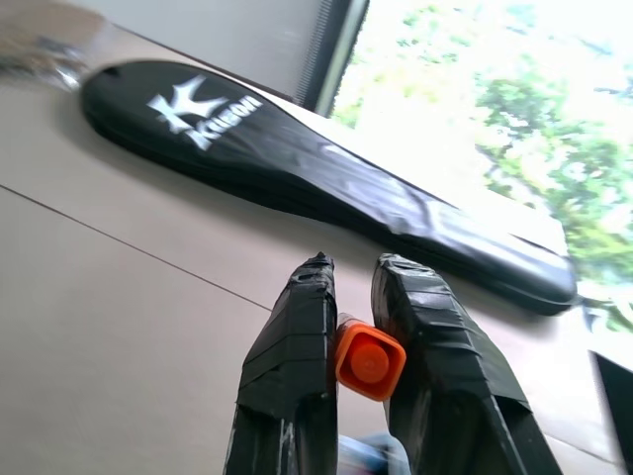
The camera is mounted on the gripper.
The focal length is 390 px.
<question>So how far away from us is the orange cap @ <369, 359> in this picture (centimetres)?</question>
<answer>6.5</answer>
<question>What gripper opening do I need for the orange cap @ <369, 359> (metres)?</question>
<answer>0.012</answer>
